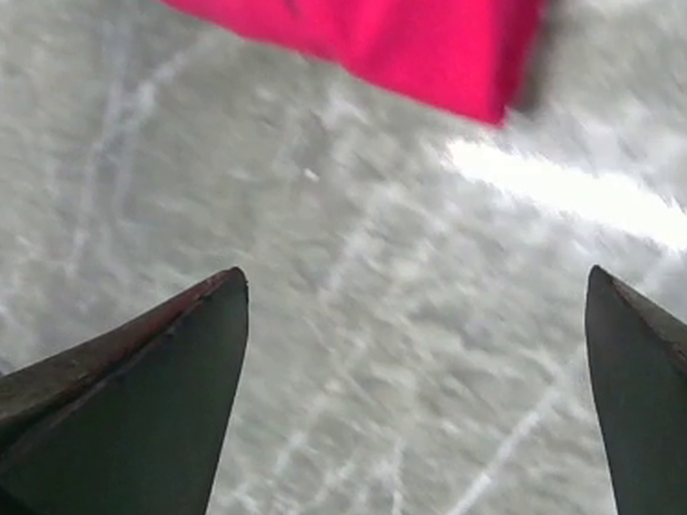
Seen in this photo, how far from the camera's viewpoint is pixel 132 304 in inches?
17.90

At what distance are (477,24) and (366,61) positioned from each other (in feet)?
0.15

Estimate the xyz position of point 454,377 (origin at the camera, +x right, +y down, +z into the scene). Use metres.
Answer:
(0.046, 0.049, 0.298)

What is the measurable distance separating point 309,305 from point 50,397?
0.26m

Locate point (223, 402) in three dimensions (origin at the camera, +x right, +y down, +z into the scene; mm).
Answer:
(-22, 26, 139)

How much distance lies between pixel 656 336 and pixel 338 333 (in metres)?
0.24

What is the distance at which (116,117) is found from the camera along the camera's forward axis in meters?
0.41

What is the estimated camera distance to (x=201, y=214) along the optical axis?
385 millimetres

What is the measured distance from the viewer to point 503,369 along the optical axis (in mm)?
280

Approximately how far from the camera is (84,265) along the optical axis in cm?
48.3

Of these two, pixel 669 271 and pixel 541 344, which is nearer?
pixel 669 271

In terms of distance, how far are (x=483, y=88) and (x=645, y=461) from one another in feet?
0.49

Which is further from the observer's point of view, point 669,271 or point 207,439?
point 669,271

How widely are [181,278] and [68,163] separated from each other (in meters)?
0.12

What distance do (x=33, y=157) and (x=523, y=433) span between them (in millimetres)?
368

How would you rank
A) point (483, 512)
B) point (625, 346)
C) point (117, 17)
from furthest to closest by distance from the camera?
point (117, 17) → point (483, 512) → point (625, 346)

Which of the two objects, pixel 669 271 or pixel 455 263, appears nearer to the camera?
pixel 669 271

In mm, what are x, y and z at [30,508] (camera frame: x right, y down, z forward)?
(-31, 25, 78)

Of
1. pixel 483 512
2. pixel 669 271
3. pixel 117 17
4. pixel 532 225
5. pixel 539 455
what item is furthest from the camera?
pixel 117 17

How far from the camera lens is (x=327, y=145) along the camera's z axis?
1.020 feet

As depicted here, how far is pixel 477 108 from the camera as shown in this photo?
0.23 metres

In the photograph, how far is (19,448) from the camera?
2.97 inches

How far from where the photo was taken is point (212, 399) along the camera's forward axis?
0.432 feet
